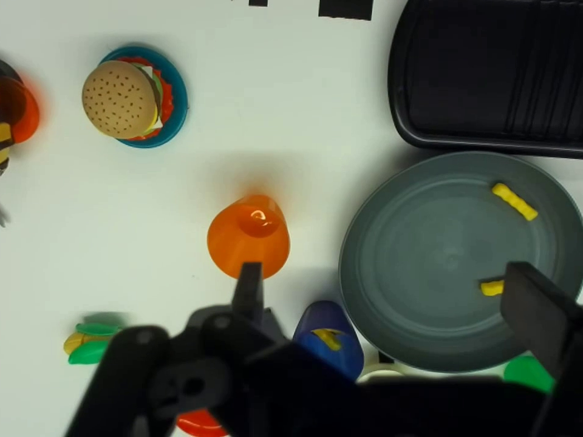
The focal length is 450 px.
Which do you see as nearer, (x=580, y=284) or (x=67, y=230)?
(x=580, y=284)

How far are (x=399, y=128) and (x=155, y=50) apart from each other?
25.2 cm

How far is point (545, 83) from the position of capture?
42.2 centimetres

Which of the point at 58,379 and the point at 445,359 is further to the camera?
the point at 58,379

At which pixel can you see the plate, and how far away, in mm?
[438, 243], 484 mm

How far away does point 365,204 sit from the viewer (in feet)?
1.46

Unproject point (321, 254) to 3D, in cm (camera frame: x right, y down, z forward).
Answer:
(3.4, 4.0, 49.9)

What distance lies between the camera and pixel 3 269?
0.53 m

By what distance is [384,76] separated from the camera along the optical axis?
434 millimetres

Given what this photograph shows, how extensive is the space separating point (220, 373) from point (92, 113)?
35.8cm

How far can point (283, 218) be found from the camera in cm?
45.0

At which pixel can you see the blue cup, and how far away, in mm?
(323, 316), 482 mm

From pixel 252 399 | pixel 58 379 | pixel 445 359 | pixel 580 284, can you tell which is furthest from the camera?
pixel 58 379

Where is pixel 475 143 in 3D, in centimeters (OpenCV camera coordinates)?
(17.7, -7.2, 42.8)

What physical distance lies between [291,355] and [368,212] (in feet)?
1.24

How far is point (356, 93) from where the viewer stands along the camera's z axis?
0.44 metres

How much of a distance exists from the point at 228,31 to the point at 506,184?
31.8cm

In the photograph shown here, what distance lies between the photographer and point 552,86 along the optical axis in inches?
16.62

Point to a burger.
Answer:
(119,100)

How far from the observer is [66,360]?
0.57m
